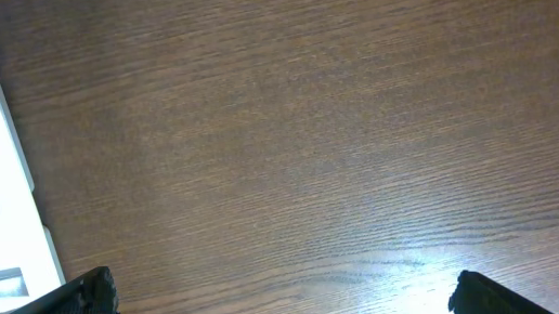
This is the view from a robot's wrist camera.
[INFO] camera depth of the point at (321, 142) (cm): 25.4
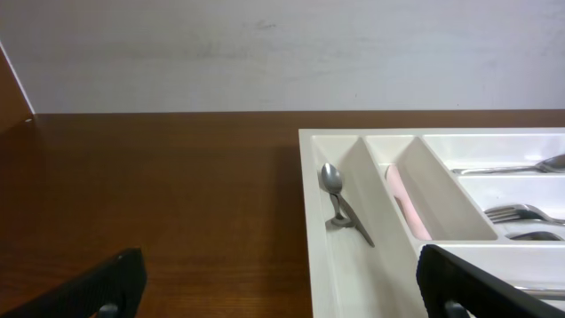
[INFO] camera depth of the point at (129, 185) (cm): 40.8
